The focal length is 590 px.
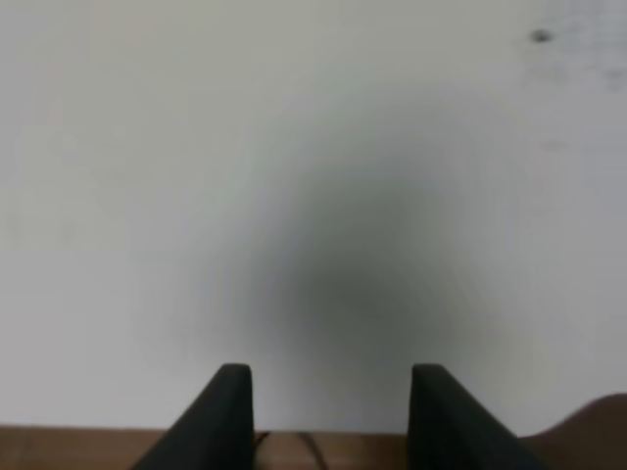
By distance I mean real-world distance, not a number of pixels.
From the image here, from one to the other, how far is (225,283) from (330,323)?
64 millimetres

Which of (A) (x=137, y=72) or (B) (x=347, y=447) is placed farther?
(A) (x=137, y=72)

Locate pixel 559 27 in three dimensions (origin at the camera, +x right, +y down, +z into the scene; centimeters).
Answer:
(15.4, -13.5, 38.3)

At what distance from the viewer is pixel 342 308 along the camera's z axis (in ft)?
1.093

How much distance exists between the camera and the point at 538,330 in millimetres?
330

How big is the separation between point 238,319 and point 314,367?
0.050 meters

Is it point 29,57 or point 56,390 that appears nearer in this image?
point 56,390

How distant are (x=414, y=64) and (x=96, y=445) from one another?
0.291 m

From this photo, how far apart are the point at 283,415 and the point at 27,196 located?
0.650 feet

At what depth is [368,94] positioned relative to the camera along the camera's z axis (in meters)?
0.371

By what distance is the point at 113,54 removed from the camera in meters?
0.383

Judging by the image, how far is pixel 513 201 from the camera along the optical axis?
0.350 metres

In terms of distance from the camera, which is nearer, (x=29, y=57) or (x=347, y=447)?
(x=347, y=447)

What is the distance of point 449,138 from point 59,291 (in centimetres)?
24.4

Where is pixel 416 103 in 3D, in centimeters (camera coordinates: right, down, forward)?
(6.1, -8.4, 36.9)

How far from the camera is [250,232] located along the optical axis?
1.135ft

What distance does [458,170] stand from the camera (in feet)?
1.168

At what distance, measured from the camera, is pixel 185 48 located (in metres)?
0.382

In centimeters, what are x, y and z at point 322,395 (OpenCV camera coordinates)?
(0.2, 8.4, 32.2)

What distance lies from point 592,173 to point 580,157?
0.040 feet

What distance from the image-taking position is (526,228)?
34.5cm
